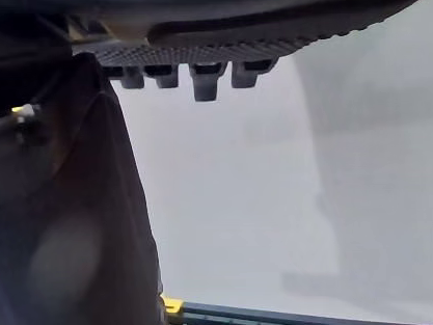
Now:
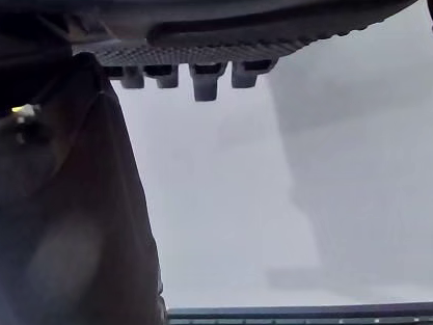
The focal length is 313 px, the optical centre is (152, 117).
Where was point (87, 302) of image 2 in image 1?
on the gripper
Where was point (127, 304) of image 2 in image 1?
on the gripper
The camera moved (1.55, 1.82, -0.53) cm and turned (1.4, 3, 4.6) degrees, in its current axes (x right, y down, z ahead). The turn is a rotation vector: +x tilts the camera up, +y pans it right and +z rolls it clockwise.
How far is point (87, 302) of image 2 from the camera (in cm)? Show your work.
In image 1: it moves with the camera, so can't triangulate
Depth by eye ≈ 6.9 cm
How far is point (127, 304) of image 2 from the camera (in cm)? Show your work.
In image 1: it moves with the camera, so can't triangulate
Depth by eye ≈ 7.7 cm
